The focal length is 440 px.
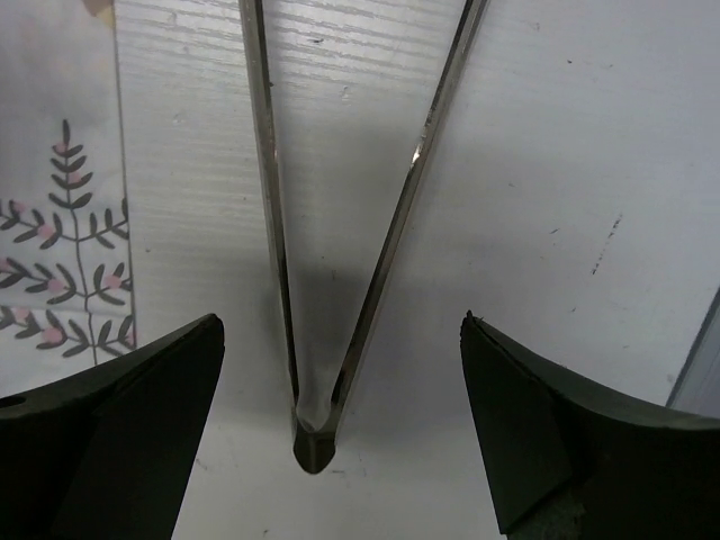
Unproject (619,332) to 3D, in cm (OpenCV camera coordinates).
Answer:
(11.3, 2.4, 19.1)

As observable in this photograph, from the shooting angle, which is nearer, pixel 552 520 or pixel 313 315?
pixel 552 520

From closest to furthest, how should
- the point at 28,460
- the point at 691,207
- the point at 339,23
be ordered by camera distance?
the point at 28,460
the point at 339,23
the point at 691,207

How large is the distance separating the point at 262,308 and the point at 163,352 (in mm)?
74

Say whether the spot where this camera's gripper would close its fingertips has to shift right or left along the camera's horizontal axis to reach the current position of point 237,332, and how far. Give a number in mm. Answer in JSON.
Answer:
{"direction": "left", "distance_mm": 45}

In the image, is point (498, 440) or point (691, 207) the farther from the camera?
point (691, 207)

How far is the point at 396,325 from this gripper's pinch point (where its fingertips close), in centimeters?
4.2

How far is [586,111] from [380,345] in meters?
0.12

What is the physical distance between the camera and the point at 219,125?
154 millimetres

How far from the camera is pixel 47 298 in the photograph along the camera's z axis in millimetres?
175

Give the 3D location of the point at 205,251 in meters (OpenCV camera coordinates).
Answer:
(-0.060, -0.010, 0.171)

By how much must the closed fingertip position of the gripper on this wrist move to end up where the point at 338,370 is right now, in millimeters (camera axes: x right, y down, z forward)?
(-3, 24, 43)

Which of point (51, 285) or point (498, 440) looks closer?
point (498, 440)

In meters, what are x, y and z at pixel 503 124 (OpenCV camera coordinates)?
(0.051, -0.055, 0.158)

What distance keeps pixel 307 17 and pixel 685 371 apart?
0.22 metres

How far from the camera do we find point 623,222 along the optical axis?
172 millimetres

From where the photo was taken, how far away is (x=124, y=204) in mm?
163

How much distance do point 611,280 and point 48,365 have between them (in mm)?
240

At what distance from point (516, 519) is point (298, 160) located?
128mm

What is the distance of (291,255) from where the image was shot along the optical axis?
0.17m

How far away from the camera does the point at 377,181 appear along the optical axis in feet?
0.54

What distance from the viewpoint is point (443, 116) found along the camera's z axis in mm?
156

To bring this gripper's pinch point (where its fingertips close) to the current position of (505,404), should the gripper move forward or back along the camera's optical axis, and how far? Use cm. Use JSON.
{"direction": "back", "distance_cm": 4.4}

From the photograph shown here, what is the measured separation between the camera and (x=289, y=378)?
19.3 cm

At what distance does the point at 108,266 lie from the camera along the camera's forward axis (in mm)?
171

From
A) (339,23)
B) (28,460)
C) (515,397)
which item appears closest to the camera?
(28,460)

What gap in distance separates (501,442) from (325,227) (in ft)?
0.32
